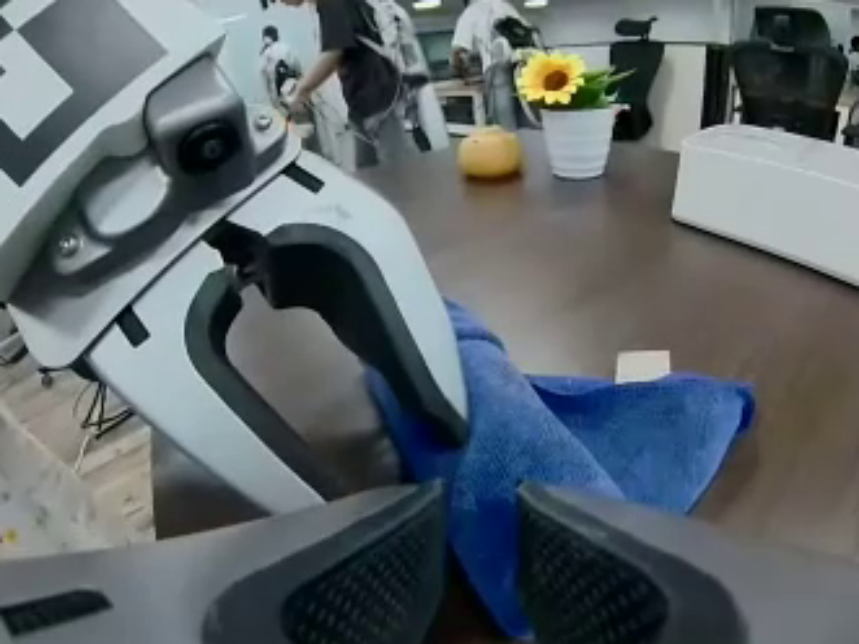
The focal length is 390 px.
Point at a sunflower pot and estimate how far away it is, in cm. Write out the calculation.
Pixel: (577, 138)
Edges: (546, 141), (611, 141)
Size in the image = 611 - 546 = 65 px
True size ≈ 9.0 cm
Distance from the camera = focal length · true size / size in the image = 390 · 9.0 / 65 = 54.0 cm
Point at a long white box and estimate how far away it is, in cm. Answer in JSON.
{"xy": [733, 175], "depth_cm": 32.5}
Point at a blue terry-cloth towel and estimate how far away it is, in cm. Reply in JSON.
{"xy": [652, 447], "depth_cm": 15.7}
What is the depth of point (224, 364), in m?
0.10
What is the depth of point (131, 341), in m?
0.09
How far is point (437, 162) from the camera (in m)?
0.71
